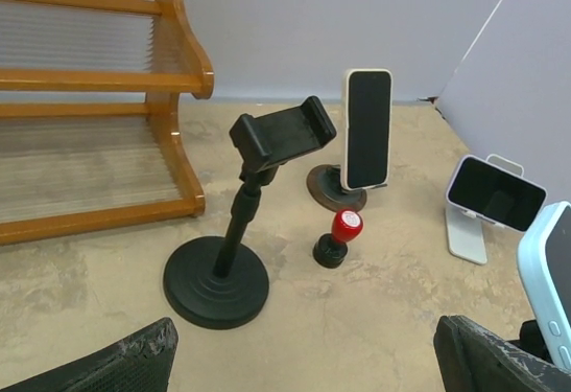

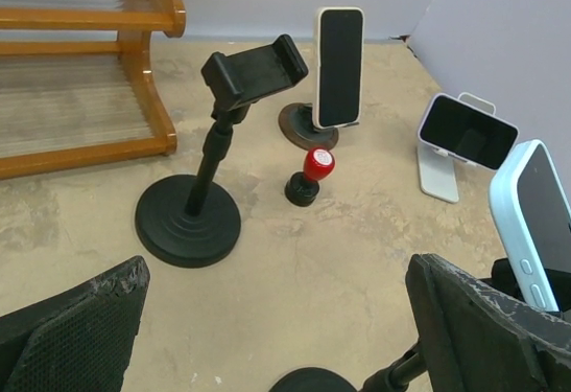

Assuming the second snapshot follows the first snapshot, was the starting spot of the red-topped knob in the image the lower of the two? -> yes
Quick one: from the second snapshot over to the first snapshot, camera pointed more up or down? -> up
